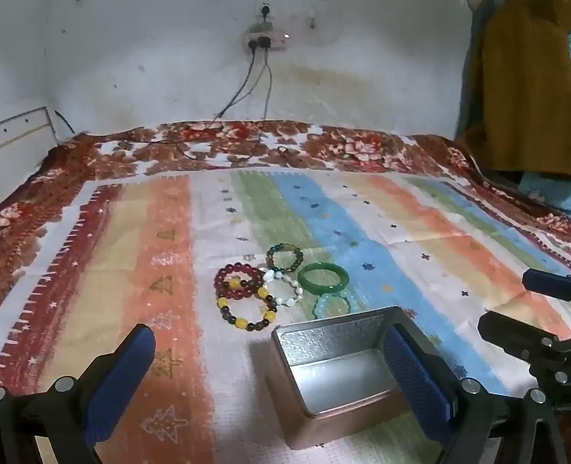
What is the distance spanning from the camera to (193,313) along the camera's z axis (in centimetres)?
31.8

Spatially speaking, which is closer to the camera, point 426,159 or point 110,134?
point 110,134

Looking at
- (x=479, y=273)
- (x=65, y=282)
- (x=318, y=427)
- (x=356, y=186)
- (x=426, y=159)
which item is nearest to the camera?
(x=318, y=427)

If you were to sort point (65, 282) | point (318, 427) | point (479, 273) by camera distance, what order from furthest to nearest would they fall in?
point (479, 273) → point (65, 282) → point (318, 427)

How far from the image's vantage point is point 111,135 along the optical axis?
0.937 metres

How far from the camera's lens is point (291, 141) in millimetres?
1073

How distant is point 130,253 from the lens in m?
0.409

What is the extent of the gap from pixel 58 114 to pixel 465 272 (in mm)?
1547

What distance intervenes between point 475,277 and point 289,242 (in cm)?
37.5

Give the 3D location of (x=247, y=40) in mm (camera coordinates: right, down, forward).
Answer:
(-144, -799, 960)

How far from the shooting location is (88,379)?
6.0 centimetres

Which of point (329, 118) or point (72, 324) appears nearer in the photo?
point (72, 324)

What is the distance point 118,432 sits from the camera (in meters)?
0.163

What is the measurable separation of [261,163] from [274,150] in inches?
5.60

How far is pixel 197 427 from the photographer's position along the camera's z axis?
0.621 feet

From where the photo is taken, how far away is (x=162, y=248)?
0.432 meters

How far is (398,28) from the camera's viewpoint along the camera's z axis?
1.035m

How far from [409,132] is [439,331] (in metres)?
1.297

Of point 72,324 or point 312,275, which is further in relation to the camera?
point 312,275

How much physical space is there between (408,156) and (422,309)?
0.957 m

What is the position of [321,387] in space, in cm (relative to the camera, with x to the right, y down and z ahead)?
(3.9, 15.7, 25.2)

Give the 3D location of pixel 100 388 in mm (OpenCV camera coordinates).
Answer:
(-54, 45, 59)

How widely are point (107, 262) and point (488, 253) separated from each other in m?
0.793
